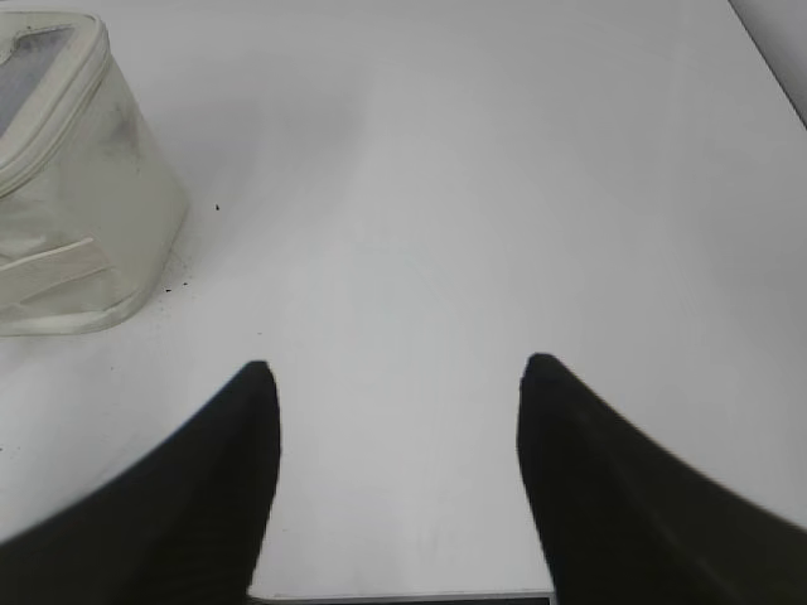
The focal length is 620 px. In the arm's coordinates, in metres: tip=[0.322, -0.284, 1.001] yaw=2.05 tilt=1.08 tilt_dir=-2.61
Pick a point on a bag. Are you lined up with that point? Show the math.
Bag: pixel (76, 202)
Spot straight below the gripper: below the picture
Gap right in the picture ≈ -0.172 m
Gap up in the picture ≈ 0.175 m
Picture right, in the arm's axes = (cos(yaw), sin(yaw)) = (cos(2.05), sin(2.05)) = (-0.461, 0.887)
Picture up, in the arm's axes = (-sin(yaw), cos(yaw)) = (-0.887, -0.461)
Move = gap right × picture right + gap up × picture up = -0.172 × (-0.461, 0.887) + 0.175 × (-0.887, -0.461) = (-0.076, -0.233) m
Target = tip + move = (0.322, -0.284) + (-0.076, -0.233) = (0.246, -0.517) m
Distance to move = √((-0.076)² + (-0.233)²) = 0.245 m
Lined up (within 0.02 m)? 0.245 ≥ 0.02, so no
